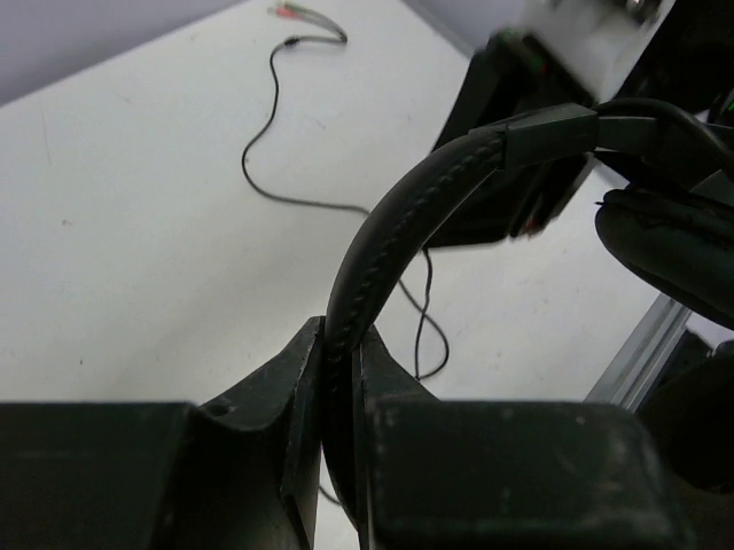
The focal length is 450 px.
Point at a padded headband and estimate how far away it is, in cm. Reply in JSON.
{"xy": [396, 224], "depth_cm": 10.9}
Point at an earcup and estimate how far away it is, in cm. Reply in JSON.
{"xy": [677, 245], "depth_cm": 11.5}
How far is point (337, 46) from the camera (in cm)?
64.9
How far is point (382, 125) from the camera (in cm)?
61.1
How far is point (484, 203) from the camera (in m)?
0.225
